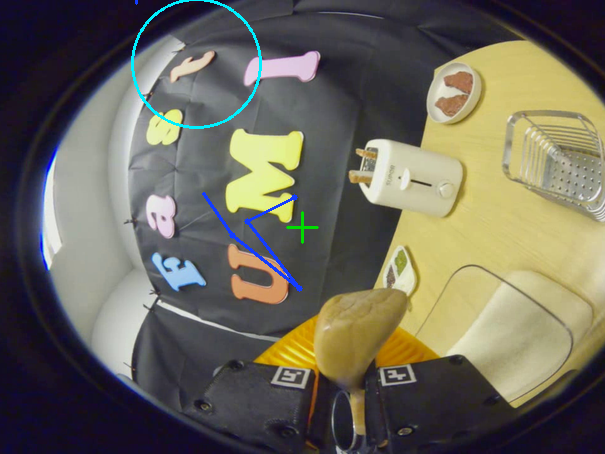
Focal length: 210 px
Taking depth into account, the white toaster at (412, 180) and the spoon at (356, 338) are 31.2 cm apart.
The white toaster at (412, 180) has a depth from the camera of 29.4 cm.
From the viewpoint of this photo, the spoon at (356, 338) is 6.4 cm away.
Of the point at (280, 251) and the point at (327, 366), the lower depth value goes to the point at (327, 366).
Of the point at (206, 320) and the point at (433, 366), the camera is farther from the point at (206, 320).
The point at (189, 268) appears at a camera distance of 100.9 cm.
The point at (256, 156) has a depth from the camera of 70.9 cm.
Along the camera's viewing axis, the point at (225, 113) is 65.5 cm out.
